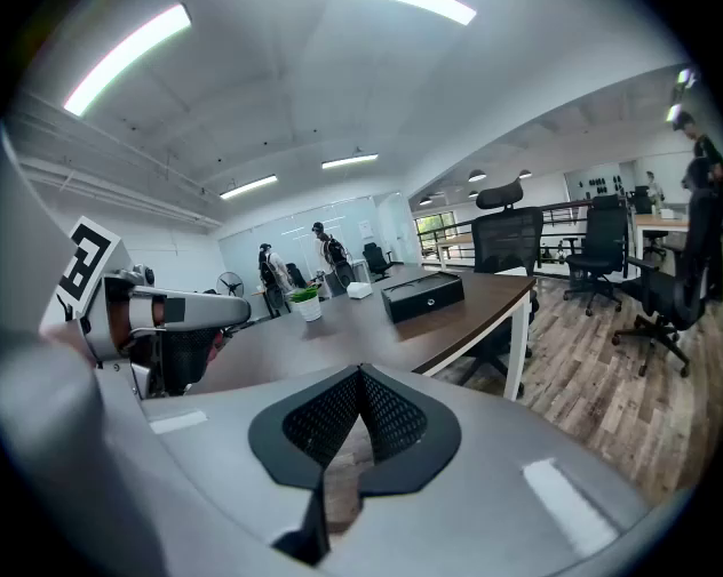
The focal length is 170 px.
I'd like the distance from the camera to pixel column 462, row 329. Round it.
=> I'd estimate 37 cm.
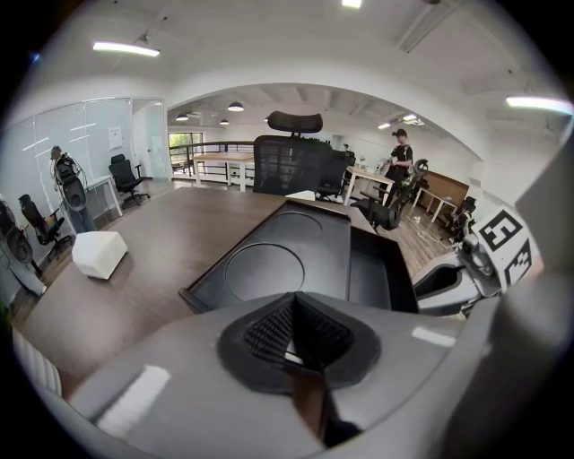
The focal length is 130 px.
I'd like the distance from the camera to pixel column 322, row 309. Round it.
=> I'd estimate 8 cm.
